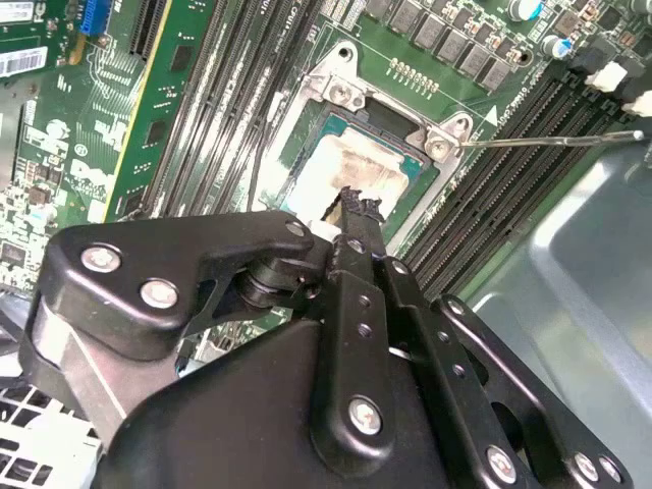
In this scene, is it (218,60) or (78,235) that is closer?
(78,235)

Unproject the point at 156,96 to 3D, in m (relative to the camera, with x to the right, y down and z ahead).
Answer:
(-0.058, -0.051, 0.139)

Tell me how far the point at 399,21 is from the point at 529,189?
0.310 feet

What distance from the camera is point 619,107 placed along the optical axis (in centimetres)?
15.4

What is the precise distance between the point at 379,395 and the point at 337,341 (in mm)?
12

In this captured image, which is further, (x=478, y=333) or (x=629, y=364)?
(x=629, y=364)

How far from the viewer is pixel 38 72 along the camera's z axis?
0.129 meters

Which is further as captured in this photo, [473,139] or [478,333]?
[473,139]

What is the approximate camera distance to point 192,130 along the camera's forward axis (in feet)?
0.548

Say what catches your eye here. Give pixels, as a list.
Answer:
- thin locking lever (550, 141)

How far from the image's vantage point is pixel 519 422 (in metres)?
0.096

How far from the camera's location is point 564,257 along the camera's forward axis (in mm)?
177

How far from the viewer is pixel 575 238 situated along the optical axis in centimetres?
17.7

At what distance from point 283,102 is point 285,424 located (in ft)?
0.433

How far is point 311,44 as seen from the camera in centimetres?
15.2

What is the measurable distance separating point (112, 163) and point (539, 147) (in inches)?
7.33

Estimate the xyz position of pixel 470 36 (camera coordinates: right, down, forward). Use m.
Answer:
(0.055, -0.077, 0.150)

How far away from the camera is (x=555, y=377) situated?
154 mm
